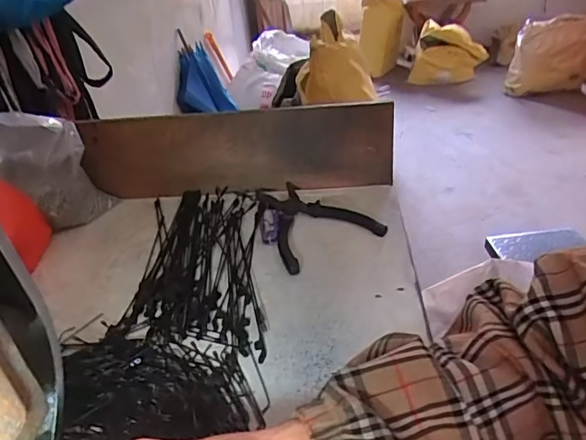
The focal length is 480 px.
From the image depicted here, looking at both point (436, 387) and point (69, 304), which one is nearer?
point (436, 387)

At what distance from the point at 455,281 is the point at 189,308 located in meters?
0.54

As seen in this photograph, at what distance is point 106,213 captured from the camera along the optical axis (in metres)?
0.64

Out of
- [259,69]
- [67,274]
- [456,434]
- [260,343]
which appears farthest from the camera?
[259,69]

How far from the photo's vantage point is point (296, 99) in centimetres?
207.0

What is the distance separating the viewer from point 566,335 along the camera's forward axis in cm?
27.6

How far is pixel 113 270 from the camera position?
544 millimetres

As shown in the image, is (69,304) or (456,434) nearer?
(456,434)

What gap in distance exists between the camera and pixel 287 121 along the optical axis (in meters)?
0.63

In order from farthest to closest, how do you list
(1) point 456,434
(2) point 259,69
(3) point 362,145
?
(2) point 259,69, (3) point 362,145, (1) point 456,434

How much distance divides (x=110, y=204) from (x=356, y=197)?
0.33m

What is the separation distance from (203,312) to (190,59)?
152.2cm

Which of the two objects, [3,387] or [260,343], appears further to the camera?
[260,343]

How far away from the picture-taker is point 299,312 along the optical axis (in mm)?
452

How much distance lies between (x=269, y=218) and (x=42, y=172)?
0.28 m

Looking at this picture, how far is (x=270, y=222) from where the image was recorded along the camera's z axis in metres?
0.59

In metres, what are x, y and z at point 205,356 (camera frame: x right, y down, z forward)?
(-0.075, 0.118, 0.418)

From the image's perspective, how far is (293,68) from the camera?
2279 mm

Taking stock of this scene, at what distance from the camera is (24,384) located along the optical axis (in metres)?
0.19

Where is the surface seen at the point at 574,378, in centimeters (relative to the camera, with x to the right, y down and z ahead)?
(16.6, 9.3, 27.6)

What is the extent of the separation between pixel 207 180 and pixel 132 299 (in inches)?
8.75

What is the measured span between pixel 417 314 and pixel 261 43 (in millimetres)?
2444

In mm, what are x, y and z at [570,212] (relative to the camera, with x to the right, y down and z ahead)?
(1144, -33, 1937)
